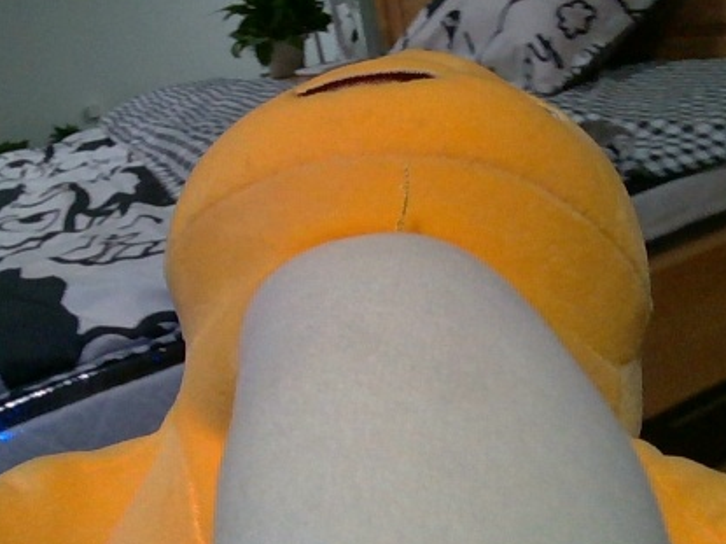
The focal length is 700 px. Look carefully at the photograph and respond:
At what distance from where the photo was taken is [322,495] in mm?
83

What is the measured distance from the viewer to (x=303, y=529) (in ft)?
0.27

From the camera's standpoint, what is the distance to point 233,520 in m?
0.09

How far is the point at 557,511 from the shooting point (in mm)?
81

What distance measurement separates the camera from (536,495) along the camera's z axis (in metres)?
0.08

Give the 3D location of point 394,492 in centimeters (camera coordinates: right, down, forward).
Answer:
(0.4, 2.6, 8.1)

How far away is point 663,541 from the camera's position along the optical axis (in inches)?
3.50

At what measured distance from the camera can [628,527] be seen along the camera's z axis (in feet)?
0.28

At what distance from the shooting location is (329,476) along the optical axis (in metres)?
0.08

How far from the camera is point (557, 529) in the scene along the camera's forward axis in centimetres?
8.0
